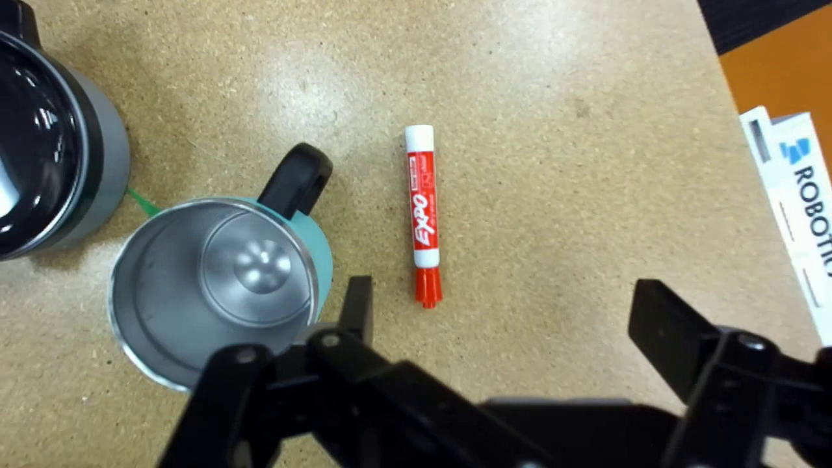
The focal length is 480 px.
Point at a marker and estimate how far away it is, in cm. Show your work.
Position in the image: (424, 201)
Edge pixels: (418, 124), (430, 308)
Span in pixels = sqrt((430 - 418)^2 + (308 - 124)^2) = 184 px
True span ≈ 12.1 cm
Distance = focal length * true span / span in pixels = 480 * 12.1 / 184 = 31.6 cm
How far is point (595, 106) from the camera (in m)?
0.334
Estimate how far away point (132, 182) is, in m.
0.307
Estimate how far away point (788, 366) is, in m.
0.112
